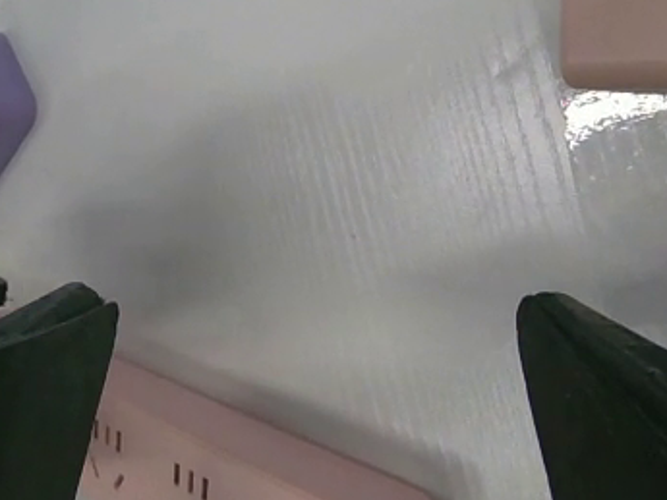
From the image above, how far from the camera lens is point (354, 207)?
0.721 feet

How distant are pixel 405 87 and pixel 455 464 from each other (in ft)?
0.34

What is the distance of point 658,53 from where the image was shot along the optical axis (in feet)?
0.46

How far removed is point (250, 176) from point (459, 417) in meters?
0.10

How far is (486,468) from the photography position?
0.20 meters

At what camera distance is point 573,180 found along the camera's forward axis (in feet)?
0.59

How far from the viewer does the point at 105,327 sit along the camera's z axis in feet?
0.49

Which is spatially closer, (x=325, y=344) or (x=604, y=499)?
(x=604, y=499)

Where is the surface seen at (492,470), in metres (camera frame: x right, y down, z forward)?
(0.042, 0.058, 0.204)

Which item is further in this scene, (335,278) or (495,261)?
(335,278)

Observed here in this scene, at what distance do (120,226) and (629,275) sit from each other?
0.19 metres

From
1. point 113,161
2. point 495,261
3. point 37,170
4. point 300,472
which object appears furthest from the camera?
point 37,170

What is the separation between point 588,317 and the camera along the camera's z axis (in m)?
0.12

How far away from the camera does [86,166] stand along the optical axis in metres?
0.30

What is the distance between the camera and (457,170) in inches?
7.79

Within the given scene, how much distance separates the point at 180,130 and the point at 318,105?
6.1 centimetres

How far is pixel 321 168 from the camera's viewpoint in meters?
0.23

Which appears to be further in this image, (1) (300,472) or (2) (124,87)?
(2) (124,87)

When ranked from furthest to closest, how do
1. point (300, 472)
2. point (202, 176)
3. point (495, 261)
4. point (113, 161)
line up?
point (113, 161) → point (202, 176) → point (300, 472) → point (495, 261)

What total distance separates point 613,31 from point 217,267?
6.05 inches

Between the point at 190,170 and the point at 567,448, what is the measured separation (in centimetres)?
17.2

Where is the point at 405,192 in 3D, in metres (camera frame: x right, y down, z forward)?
(0.020, -0.016, 0.208)

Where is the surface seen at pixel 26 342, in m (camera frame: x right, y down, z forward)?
(-0.045, 0.013, 0.110)
